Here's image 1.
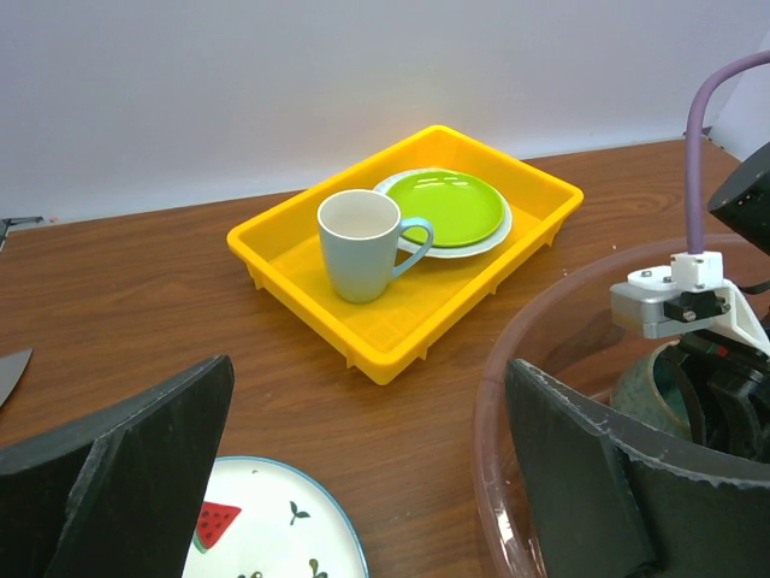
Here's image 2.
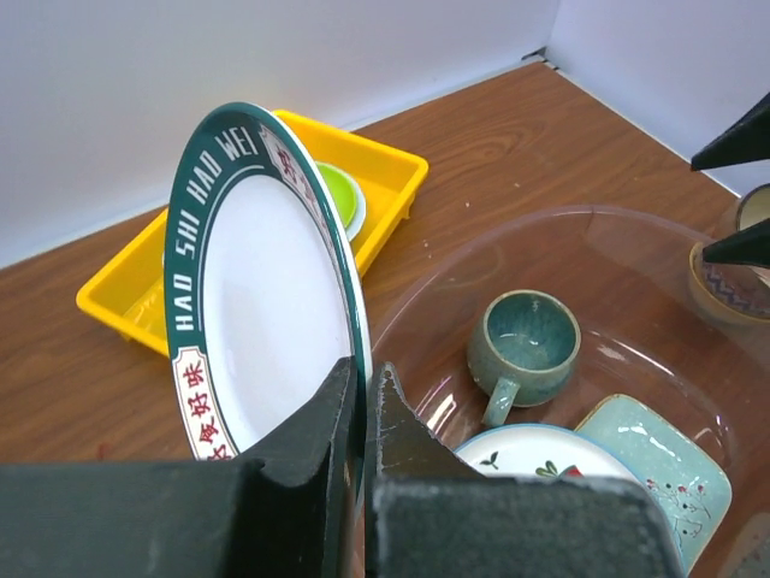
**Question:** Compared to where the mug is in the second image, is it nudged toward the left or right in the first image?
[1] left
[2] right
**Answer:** [1] left

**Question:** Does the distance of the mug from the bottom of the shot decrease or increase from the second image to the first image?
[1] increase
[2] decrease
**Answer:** [1] increase

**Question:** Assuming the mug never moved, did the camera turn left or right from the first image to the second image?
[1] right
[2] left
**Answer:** [2] left

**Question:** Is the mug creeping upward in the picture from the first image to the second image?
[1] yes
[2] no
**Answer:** [2] no

